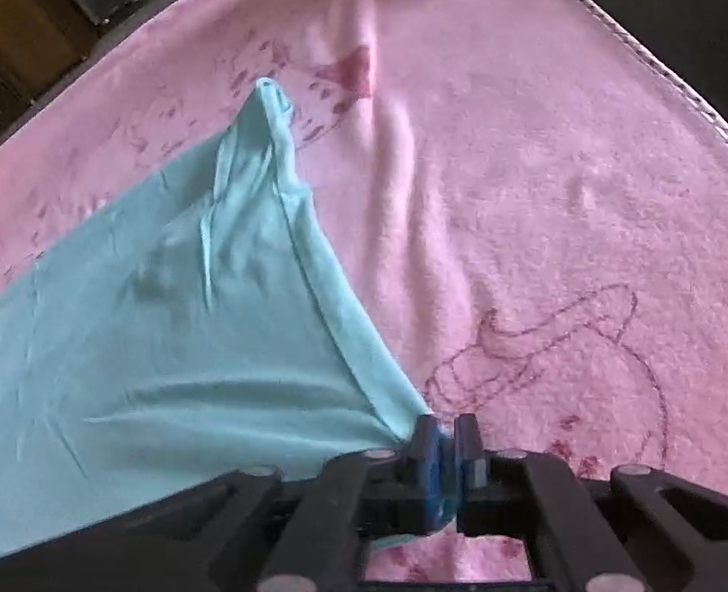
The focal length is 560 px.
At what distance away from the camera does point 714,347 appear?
0.435ft

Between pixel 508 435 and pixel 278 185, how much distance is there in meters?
0.140

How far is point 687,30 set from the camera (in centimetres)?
19.6

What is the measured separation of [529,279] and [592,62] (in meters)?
0.108

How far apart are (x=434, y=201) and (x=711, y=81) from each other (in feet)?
0.400

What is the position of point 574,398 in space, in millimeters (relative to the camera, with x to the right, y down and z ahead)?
(58, 29, 146)

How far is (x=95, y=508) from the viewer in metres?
0.198

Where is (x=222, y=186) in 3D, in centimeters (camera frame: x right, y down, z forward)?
(-6.5, -4.9, 24.8)

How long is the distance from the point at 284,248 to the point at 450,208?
6.4cm

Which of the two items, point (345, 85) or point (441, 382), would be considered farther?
point (345, 85)

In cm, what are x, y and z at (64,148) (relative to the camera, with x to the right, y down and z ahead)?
(-26.7, -12.6, 42.8)

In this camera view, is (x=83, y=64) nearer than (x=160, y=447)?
No

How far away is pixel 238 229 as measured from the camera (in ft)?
0.749

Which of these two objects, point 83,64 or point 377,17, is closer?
point 377,17

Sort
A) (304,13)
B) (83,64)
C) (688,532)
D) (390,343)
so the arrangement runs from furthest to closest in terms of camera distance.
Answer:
(83,64)
(304,13)
(390,343)
(688,532)

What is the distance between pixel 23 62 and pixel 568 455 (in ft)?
8.117

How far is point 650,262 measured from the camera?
15.4cm

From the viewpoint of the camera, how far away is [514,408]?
15.2 cm

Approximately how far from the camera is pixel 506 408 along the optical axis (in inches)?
6.05

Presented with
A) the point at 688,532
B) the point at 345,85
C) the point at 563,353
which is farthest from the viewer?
the point at 345,85

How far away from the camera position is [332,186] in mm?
234

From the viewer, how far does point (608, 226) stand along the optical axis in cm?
16.7

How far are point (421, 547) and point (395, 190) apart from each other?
0.430 ft
